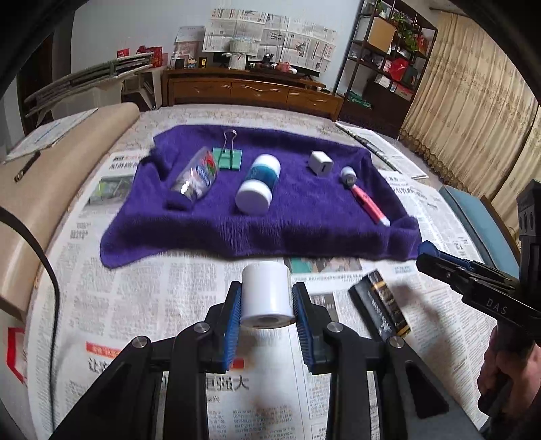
> A shout from the camera bounces off each object. Which of the small white cylinder seen at [265, 303] or the green binder clip sends its echo back quicker?
the small white cylinder
> If someone who confuses left with right were asked to point at the object on the left here, which would they point at, the white charger or the green binder clip?
the white charger
> In a photo editor, should I drag the white charger right or left to bring it horizontally closer to the green binder clip?
left
> A robot must reject the incorrect claim about distance to the camera. Which does it reject: the small white cylinder seen at [265, 303] is nearer or the green binder clip is nearer?
the green binder clip is nearer
